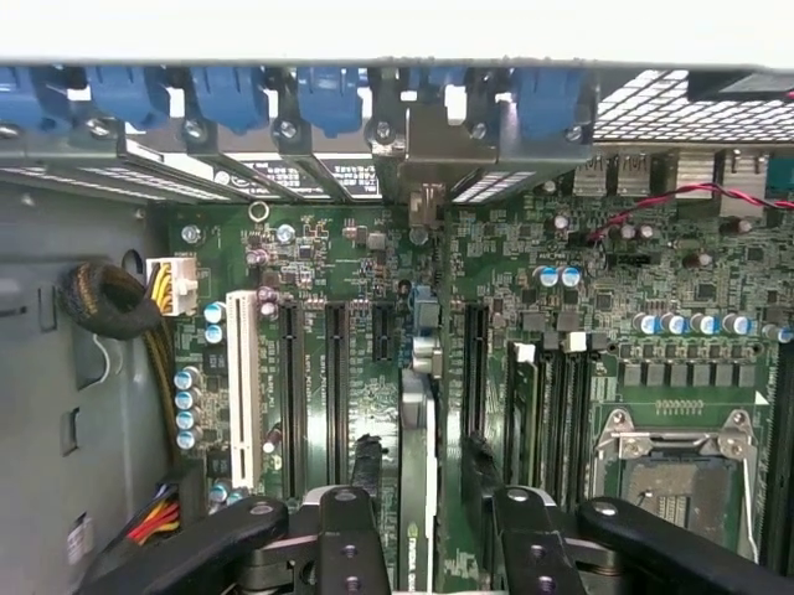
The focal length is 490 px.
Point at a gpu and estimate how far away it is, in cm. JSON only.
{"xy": [418, 471], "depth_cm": 15.3}
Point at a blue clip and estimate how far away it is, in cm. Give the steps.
Location: (329, 101)
Edges: (299, 102), (361, 102)
Apparent span = 361 − 299 = 62 px
True span ≈ 1.2 cm
Depth = focal length × true span / apparent span = 490 × 1.2 / 62 = 9.5 cm
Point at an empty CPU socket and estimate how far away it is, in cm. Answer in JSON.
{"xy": [676, 465], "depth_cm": 22.3}
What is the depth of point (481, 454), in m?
0.140
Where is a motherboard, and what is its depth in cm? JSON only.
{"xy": [361, 360], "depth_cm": 22.0}
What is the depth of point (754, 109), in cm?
13.4
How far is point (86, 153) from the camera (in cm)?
10.5
